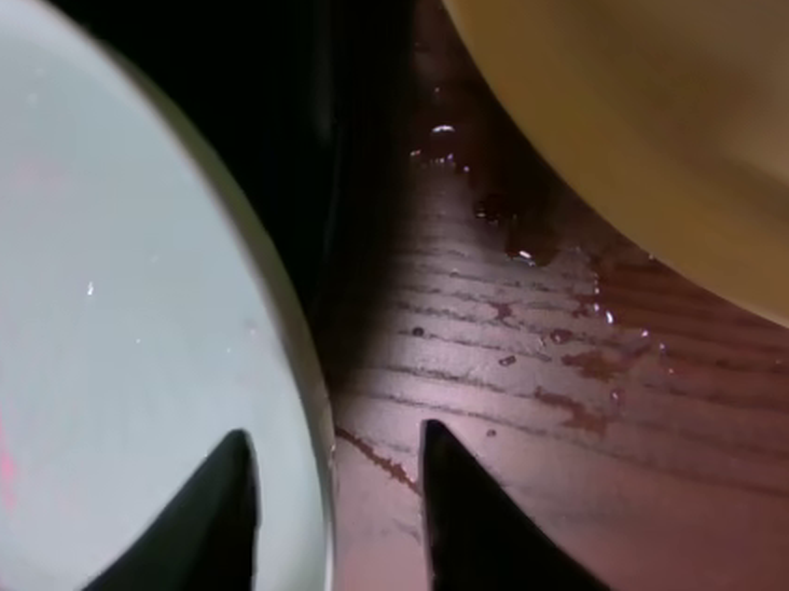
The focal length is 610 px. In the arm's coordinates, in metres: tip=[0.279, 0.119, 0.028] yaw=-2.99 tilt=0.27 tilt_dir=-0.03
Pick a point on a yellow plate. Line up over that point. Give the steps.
Yellow plate: pixel (696, 49)
Where the gripper would land: (373, 342)
Gap right in the picture ~ 0.051 m
Gap up in the picture ~ 0.062 m
Picture right, in the arm's axes = (cos(yaw), sin(yaw)) = (cos(-2.99), sin(-2.99)) = (-0.989, -0.151)
Picture up, in the arm's axes = (-sin(yaw), cos(yaw)) = (0.151, -0.989)
Move = gap right * picture right + gap up * picture up = 0.051 * (-0.989, -0.151) + 0.062 * (0.151, -0.989) = (-0.041, -0.069) m
New position = tip + move = (0.279, 0.119) + (-0.041, -0.069) = (0.238, 0.050) m
Distance to move = sqrt((-0.041)**2 + (-0.069)**2) = 0.080 m
Lined up to begin with (within 0.02 m)? 0.080 >= 0.02, so no
